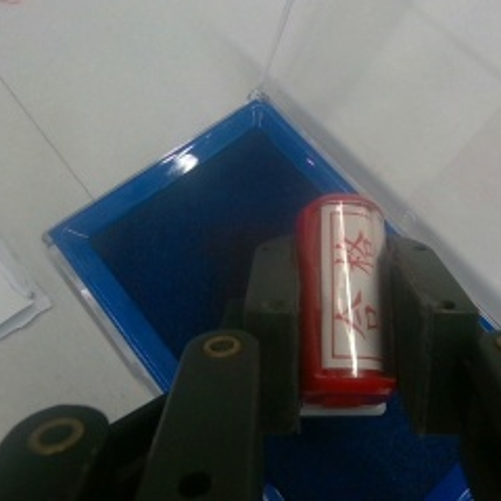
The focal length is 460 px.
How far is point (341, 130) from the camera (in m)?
0.175
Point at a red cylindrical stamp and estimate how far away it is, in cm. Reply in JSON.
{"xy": [347, 380], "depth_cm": 8.4}
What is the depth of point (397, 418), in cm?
12.2
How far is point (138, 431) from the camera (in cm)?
6.7
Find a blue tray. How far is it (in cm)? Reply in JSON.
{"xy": [157, 245], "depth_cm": 13.6}
